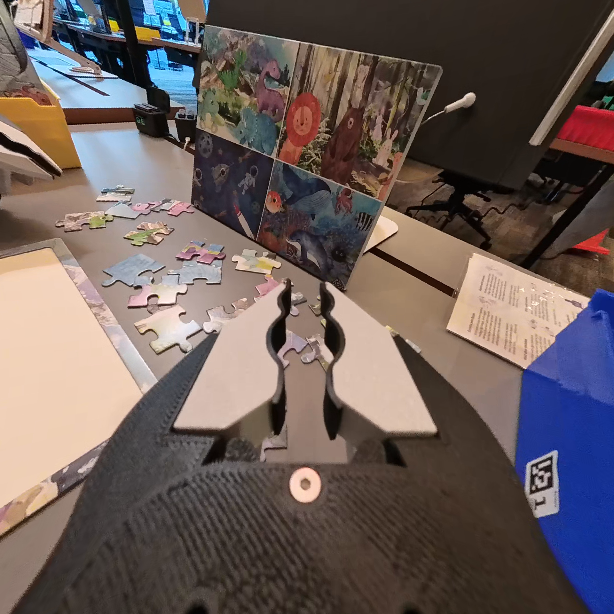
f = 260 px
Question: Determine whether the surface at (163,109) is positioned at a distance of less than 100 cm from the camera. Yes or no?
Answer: Yes.

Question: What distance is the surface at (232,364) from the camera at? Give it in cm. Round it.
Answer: 8 cm.

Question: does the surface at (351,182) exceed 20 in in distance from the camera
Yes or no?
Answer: No.

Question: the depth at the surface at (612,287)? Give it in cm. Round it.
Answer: 178 cm.

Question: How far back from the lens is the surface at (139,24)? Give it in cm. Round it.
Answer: 378 cm.

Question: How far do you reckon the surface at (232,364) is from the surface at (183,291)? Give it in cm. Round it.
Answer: 24 cm.

